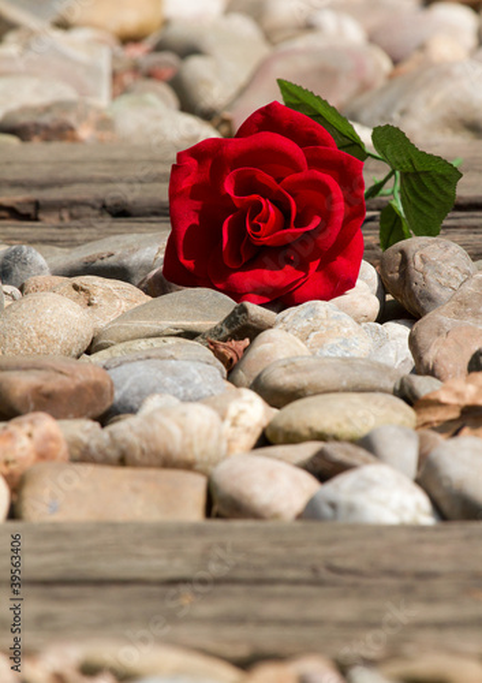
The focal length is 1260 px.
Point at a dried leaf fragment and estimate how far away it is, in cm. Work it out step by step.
Location: (228, 350)
Edges: (210, 350), (243, 351)
Apparent size = √((243 - 210)² + (351 - 350)²) = 33 px
True size ≈ 1.5 cm
Depth = focal length × true size / apparent size = 1260 × 1.5 / 33 = 57.3 cm
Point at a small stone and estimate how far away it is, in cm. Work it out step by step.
Location: (109, 495)
Edges: (19, 492), (205, 496)
Apparent size = √((205 - 19)² + (496 - 492)²) = 186 px
True size ≈ 6.7 cm
Depth = focal length × true size / apparent size = 1260 × 6.7 / 186 = 45.4 cm
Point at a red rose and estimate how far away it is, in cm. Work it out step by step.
Location: (266, 212)
Edges: (169, 235), (362, 191)
Apparent size = √((362 - 169)² + (235 - 191)²) = 198 px
True size ≈ 9.3 cm
Depth = focal length × true size / apparent size = 1260 × 9.3 / 198 = 59.2 cm
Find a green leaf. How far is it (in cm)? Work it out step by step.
Location: (418, 180)
Edges: (387, 124), (441, 223)
Apparent size = √((441 - 387)² + (223 - 124)²) = 113 px
True size ≈ 5.8 cm
Depth = focal length × true size / apparent size = 1260 × 5.8 / 113 = 64.7 cm
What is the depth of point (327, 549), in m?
0.42
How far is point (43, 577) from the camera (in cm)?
42.2
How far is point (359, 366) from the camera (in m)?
0.53
